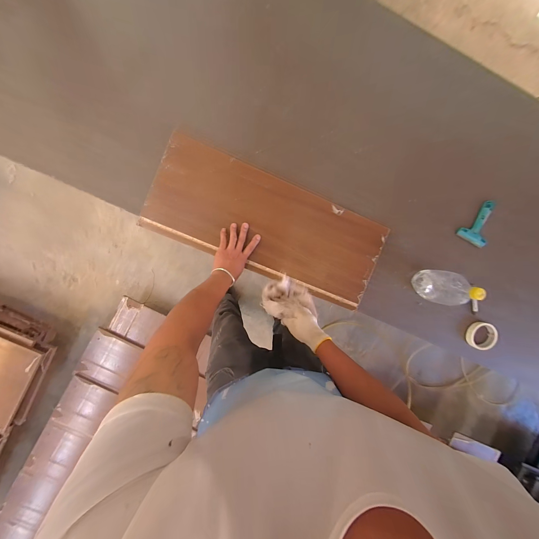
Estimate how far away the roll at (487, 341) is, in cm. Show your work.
Edge pixels: (464, 336), (498, 336)
True size ≈ 11.5 cm
Size in pixels = 498 - 464 = 34 px
Focal length ≈ 230 px
Distance from the camera = focal length × true size / size in pixels = 230 × 11.5 / 34 = 77.8 cm
